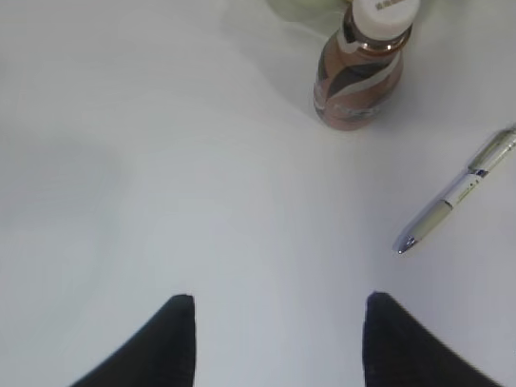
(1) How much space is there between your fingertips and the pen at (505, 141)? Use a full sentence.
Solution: The pen lies roughly 32.8 centimeters from the fingertips.
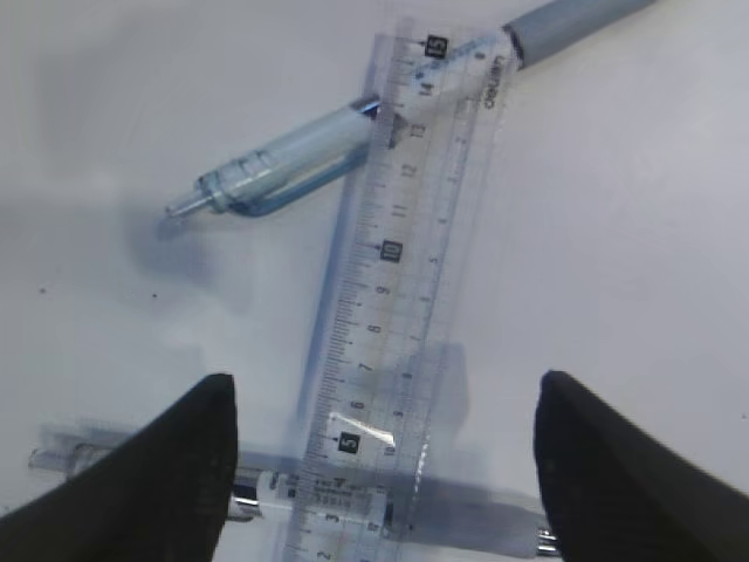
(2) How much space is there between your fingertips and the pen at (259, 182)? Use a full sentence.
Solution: The pen at (259, 182) lies roughly 6.4 centimeters from the fingertips.
